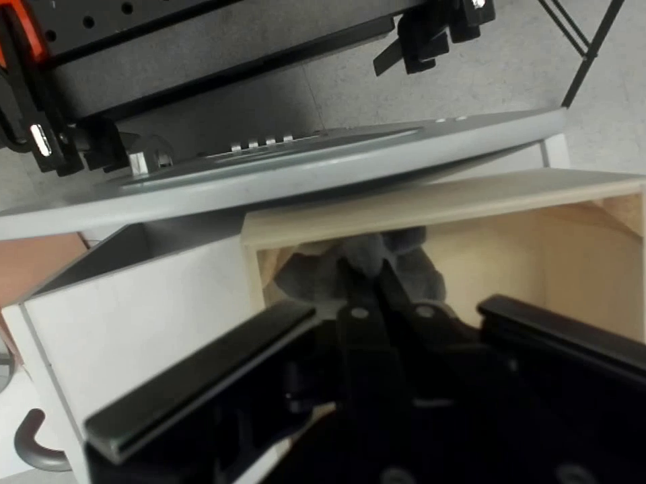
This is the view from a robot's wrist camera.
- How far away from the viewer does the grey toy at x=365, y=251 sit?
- ~0.165 m
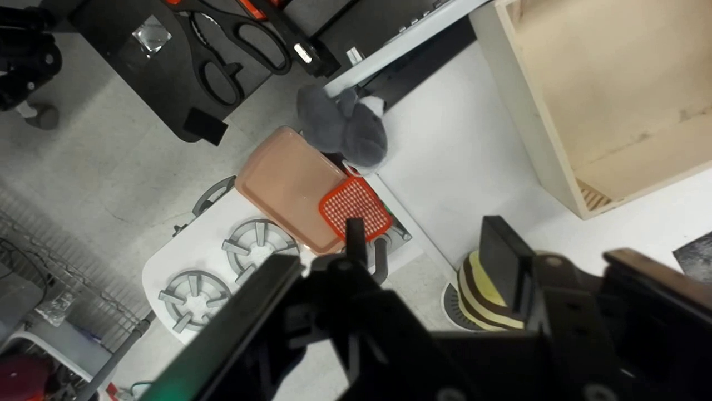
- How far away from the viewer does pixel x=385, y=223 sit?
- ~0.703 m
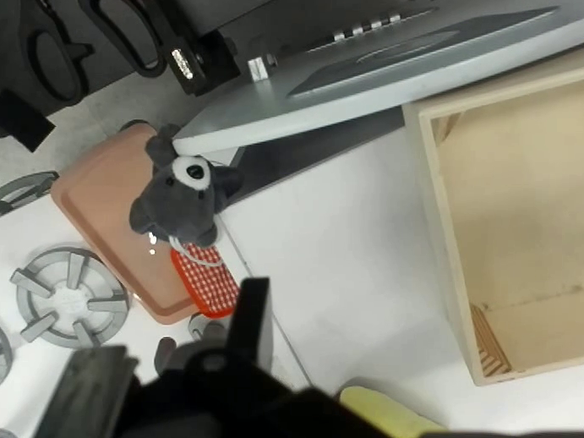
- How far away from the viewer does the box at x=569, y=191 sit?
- ~0.305 m
